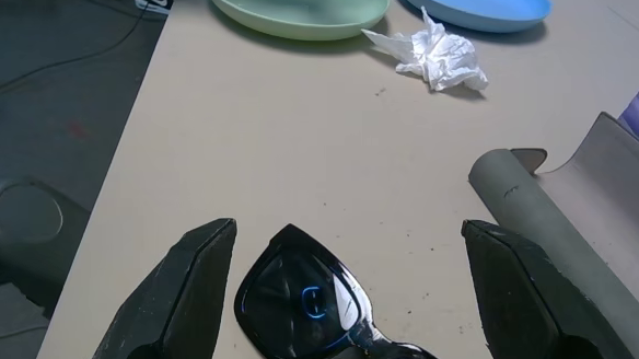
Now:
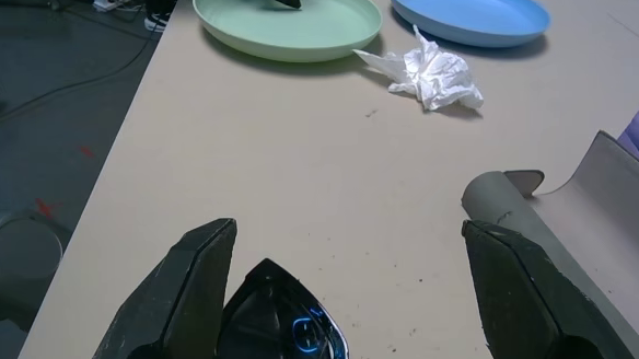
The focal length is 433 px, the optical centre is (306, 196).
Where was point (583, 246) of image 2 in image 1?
[583, 222]
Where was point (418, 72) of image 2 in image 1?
[425, 53]
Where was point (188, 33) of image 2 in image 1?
[198, 8]
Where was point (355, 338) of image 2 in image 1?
[373, 300]
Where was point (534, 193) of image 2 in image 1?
[536, 171]
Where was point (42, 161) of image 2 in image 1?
[31, 139]
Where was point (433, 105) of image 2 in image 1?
[439, 86]
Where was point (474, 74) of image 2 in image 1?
[479, 57]
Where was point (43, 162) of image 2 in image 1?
[32, 140]
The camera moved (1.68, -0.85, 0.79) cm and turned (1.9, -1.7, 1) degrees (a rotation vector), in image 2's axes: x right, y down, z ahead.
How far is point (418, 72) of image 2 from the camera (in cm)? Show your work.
Same point in image 1: (425, 53)
Lens distortion: small
Without the rotation = (425, 53) rotated by (-1.9, 1.7, -1) degrees = (435, 65)
Disparity in x = 435 - 418 = 17 px
Pixels from centre = 435 - 306 = 129 px
Depth = (focal length * move right - pixels from centre * move ahead) / disparity = (433 * 1.68 - 129 * 0.79) / 17 = (727.44 - 101.91) / 17 = 625.53 / 17 = 36.8 cm
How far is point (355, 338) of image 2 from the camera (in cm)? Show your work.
Same point in image 1: (373, 300)
Lens distortion: small
Without the rotation = (373, 300) rotated by (-1.9, 1.7, -1) degrees = (389, 315)
Disparity in x = 389 - 355 = 34 px
Pixels from centre = 389 - 306 = 83 px
Depth = (focal length * move right - pixels from centre * move ahead) / disparity = (433 * 1.68 - 83 * 0.79) / 34 = (727.44 - 65.57) / 34 = 661.87 / 34 = 19.5 cm
